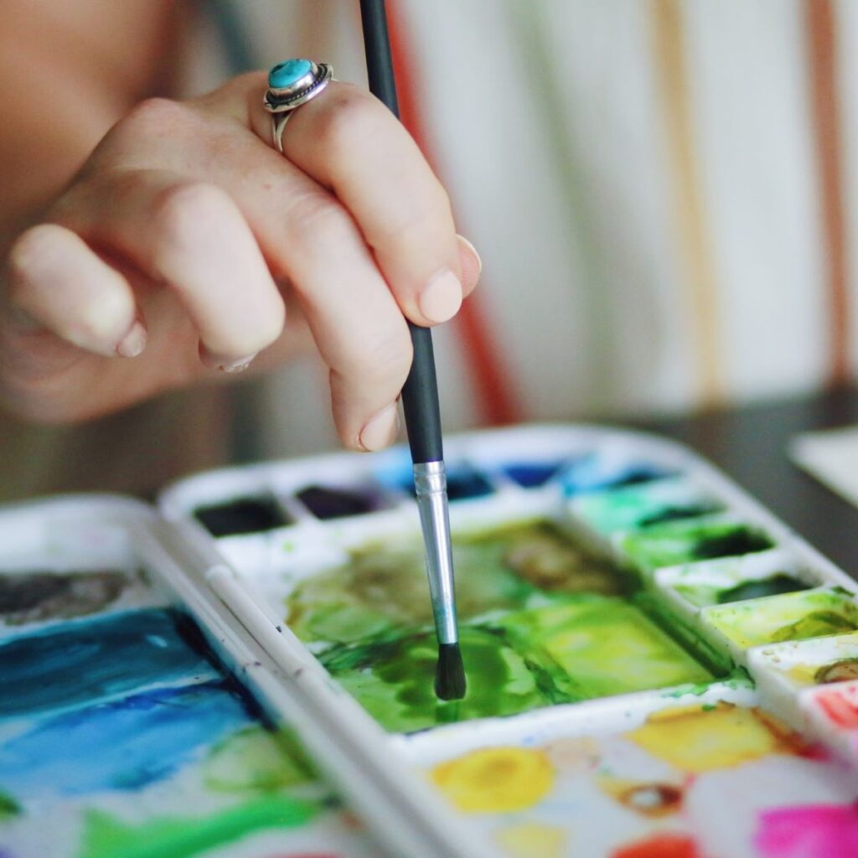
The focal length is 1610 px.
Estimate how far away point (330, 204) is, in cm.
31.9
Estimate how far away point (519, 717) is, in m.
0.305
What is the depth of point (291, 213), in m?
0.318
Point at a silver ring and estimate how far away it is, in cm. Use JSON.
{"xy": [292, 91], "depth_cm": 32.7}
